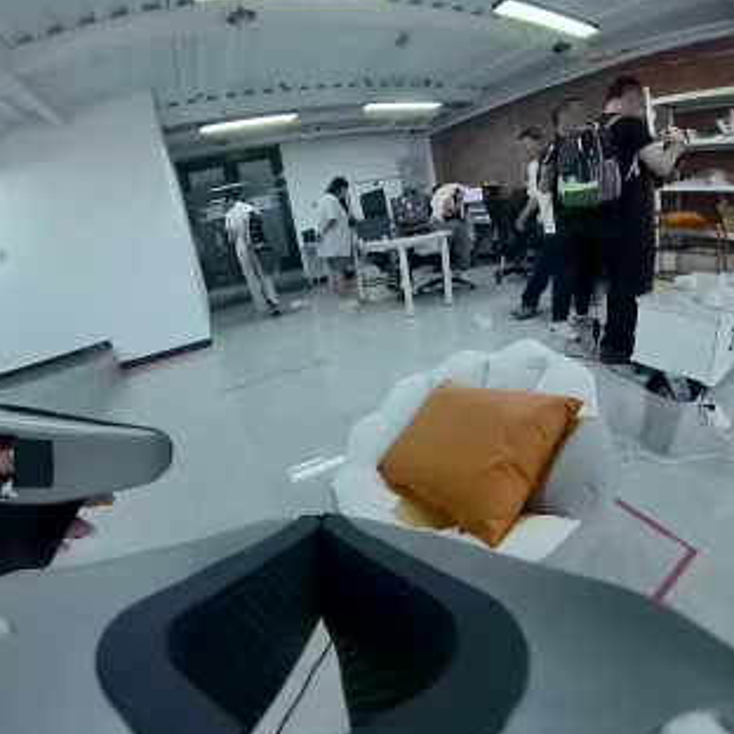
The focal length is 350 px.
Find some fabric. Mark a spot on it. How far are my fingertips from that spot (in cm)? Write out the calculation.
Where the fingertips would meet: pixel (310, 511), depth ≈ 10.7 cm
Fabric: pixel (335, 243), depth ≈ 404.7 cm
Ahead = object depth - fingertip depth = 404.7 - 10.7 = 394.0 cm
Right of the fingertips ≈ 3.8 cm
Down from the fingertips ≈ -123.2 cm
Total distance = √(ahead² + right² + down²) = √(394.0² + 3.8² + (-123.2)²) = 412.8 cm
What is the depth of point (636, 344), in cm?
157.4
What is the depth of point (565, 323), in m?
2.264
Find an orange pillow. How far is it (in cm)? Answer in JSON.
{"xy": [471, 452], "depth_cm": 79.3}
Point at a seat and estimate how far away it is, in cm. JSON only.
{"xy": [565, 516], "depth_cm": 60.8}
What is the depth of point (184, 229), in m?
3.659
